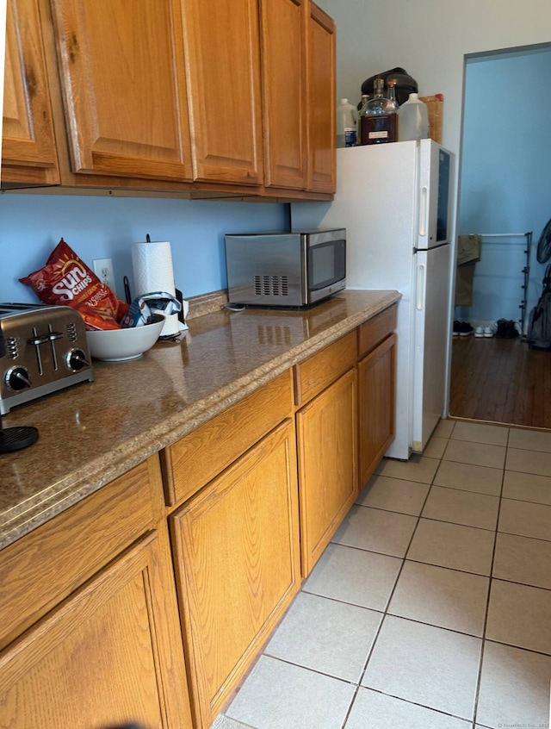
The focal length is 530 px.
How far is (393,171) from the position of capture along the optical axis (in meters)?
2.36

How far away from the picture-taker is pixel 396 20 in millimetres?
2803

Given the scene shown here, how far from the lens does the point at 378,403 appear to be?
7.67 ft

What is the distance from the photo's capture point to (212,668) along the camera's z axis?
1204mm

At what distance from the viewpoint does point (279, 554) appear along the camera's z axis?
150 centimetres

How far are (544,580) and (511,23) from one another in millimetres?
2559

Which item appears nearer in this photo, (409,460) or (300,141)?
(300,141)

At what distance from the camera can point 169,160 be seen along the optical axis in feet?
4.58

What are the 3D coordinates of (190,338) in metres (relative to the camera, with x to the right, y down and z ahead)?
(-0.27, -0.08, 1.67)

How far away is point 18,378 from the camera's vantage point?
39.4 inches

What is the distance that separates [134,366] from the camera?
4.39 ft

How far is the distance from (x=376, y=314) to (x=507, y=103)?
3.76m

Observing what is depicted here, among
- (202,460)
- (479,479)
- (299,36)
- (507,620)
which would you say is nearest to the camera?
(202,460)

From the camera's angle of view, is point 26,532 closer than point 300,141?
Yes

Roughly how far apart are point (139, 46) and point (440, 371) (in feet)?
7.54

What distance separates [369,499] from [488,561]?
578 millimetres

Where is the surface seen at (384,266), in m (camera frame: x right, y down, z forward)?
(0.51, -0.46, 2.50)

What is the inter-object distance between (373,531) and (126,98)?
1725mm

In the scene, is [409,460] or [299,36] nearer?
[299,36]

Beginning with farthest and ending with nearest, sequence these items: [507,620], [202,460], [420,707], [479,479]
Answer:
1. [479,479]
2. [507,620]
3. [420,707]
4. [202,460]

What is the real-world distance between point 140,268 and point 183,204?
50 centimetres

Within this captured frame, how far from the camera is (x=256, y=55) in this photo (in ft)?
5.71

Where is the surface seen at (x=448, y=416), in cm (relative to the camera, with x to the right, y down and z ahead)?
(106, 32, 323)
